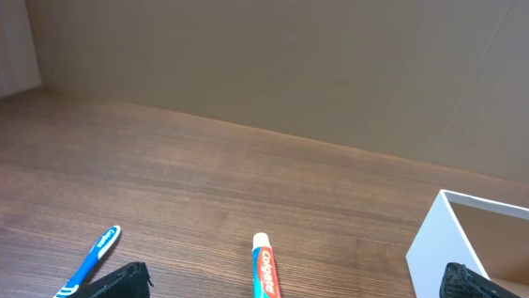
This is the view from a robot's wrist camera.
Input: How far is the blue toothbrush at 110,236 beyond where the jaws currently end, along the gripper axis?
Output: ~17.0 cm
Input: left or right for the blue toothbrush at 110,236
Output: Left
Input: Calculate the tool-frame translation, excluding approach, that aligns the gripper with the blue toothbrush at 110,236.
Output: Left: 18.6 cm; down: 11.9 cm
